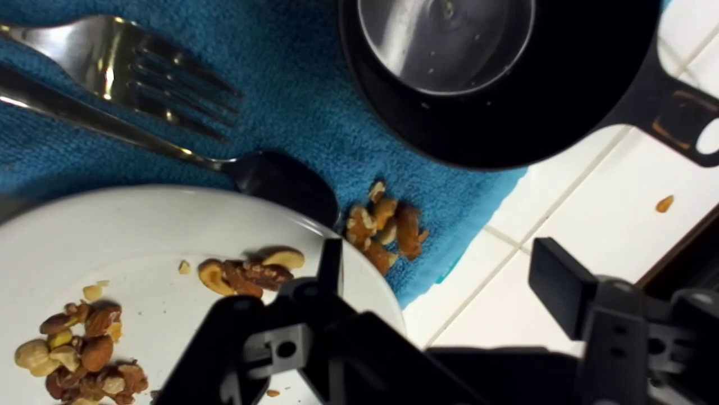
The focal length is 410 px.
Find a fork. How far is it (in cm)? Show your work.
Location: (128, 66)
Edge pixels: (104, 99), (143, 29)
Size in pixels = √((143 - 104)² + (99 - 29)²) = 80 px
Physical size ≈ 2.9 cm
Distance from the camera = focal length × physical size / size in pixels = 410 × 2.9 / 80 = 14.9 cm
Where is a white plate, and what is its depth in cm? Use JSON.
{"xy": [115, 235], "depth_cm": 16.5}
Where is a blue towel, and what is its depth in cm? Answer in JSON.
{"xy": [265, 41], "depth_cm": 15.0}
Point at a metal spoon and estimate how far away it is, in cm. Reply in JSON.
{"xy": [271, 176], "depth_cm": 17.3}
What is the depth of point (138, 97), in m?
0.15
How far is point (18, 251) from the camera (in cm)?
15.7
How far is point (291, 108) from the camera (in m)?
0.16
